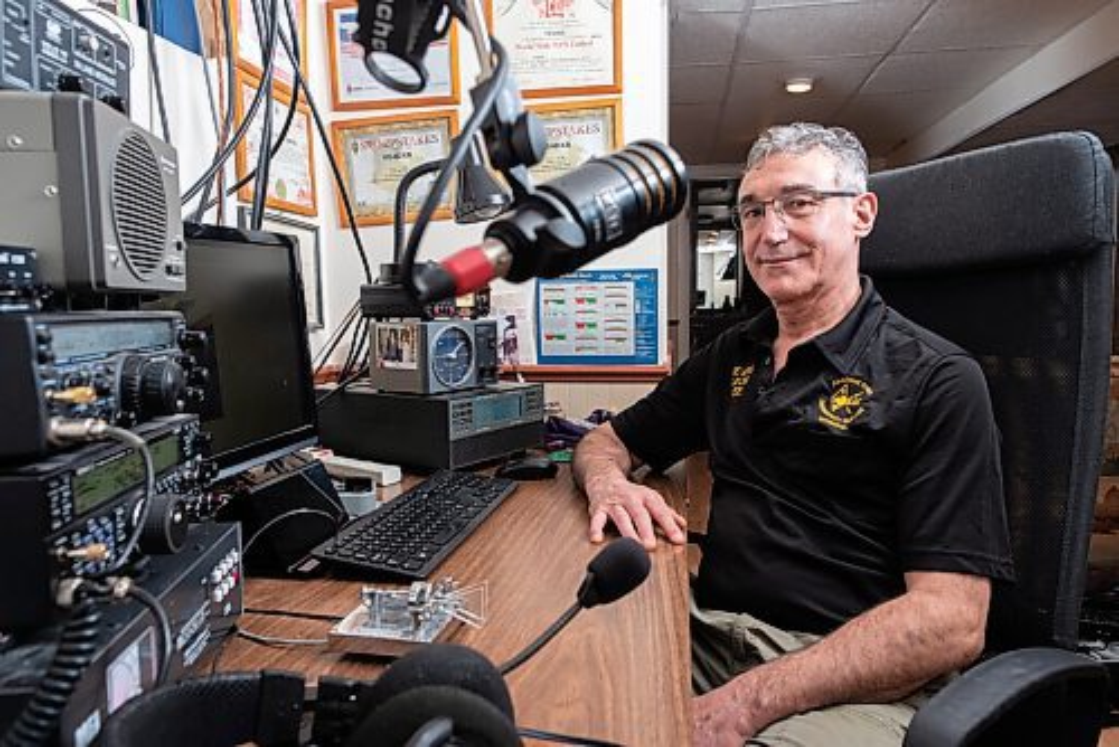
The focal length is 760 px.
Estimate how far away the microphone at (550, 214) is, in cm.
42.2
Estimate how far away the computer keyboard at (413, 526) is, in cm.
100.5
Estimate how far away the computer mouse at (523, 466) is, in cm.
139.1
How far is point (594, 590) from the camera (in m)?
0.566
